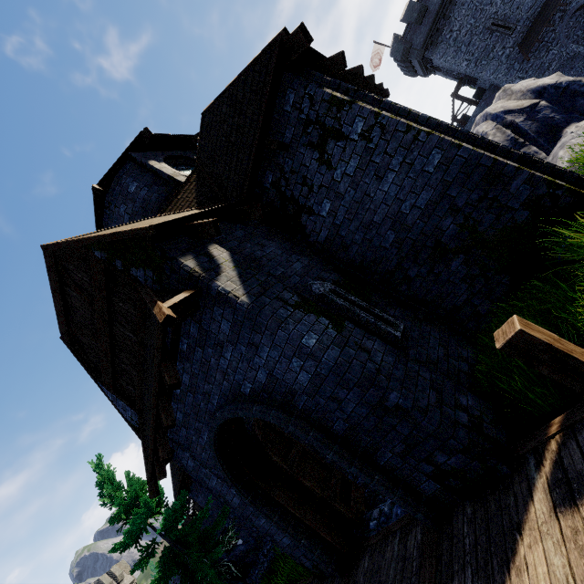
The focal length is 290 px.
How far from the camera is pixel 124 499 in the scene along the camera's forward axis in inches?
537

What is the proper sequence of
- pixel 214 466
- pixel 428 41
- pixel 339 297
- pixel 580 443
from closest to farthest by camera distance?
pixel 580 443, pixel 339 297, pixel 214 466, pixel 428 41

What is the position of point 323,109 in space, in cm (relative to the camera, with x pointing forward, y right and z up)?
(555, 60, 346)

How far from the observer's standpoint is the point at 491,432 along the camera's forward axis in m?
3.84

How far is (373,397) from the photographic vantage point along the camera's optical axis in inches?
156

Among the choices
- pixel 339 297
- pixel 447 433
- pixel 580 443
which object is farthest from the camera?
pixel 339 297

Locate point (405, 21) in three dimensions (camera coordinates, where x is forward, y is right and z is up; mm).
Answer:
(28109, 10936, 26045)

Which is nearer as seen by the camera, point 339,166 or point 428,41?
point 339,166

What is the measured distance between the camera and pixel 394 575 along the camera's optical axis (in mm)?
4555

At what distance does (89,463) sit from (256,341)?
50.2 ft

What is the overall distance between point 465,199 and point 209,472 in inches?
327

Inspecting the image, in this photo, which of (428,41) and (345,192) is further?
(428,41)

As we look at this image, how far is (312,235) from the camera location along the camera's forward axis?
6.73 meters

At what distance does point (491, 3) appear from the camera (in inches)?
1005

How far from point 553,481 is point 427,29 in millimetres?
37791

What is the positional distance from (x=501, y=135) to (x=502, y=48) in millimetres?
26415

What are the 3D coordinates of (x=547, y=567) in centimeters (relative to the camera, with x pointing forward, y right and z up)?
(258, 226, -243)

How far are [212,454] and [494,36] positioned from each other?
127 ft

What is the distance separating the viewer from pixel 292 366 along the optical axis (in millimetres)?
4406

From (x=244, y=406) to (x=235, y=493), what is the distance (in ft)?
11.7

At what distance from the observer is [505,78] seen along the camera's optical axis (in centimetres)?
2703

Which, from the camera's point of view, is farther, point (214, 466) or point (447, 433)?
point (214, 466)

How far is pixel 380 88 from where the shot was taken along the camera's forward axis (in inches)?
358
